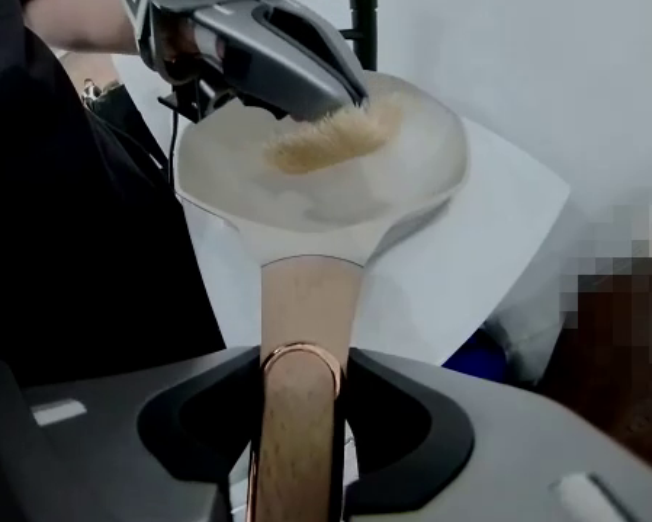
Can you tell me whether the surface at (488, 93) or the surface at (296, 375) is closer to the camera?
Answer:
surface at (296, 375)
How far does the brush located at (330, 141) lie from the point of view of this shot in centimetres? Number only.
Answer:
9.9
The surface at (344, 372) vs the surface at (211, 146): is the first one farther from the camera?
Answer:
No
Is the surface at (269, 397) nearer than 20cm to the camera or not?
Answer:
Yes
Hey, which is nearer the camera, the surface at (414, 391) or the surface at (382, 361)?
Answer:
surface at (414, 391)
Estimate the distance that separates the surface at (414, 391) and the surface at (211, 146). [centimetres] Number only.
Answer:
27.1
